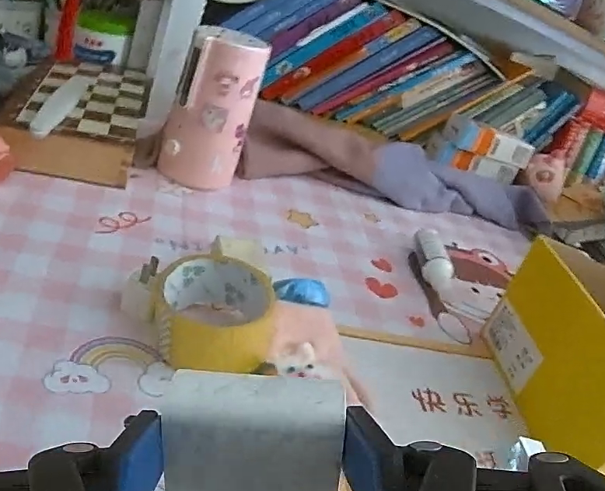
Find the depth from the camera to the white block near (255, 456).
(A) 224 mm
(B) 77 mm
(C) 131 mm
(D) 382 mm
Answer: C
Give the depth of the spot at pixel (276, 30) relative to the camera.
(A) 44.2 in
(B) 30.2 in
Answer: B
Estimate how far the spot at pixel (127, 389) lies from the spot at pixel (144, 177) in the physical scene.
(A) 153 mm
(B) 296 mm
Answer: B
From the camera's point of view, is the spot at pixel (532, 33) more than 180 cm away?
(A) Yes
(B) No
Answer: B
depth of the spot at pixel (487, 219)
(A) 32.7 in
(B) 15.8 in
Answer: A
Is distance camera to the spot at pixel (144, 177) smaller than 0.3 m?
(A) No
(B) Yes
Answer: A
